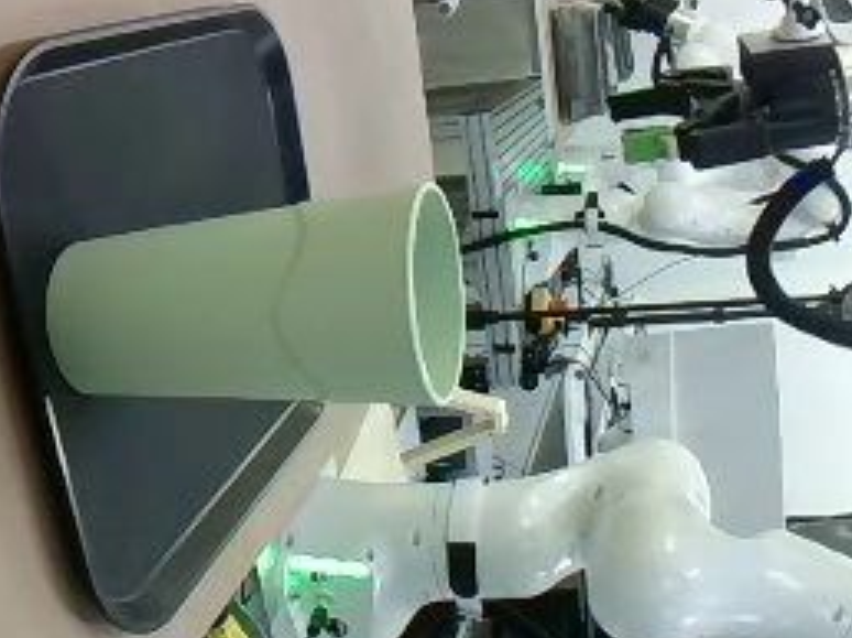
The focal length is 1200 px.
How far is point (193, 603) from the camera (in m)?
0.60
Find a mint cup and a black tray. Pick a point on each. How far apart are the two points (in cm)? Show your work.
Mint cup: pixel (331, 302), depth ≈ 41.8 cm
Black tray: pixel (127, 127), depth ≈ 54.9 cm
Gap across the image ≈ 14.8 cm
Depth gap = 54.9 − 41.8 = 13.1 cm
Distance = √(gap across the image² + depth gap²) = √(14.8² + 13.1²) = 19.8 cm
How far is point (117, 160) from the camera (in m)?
0.54
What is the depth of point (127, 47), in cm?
53.4
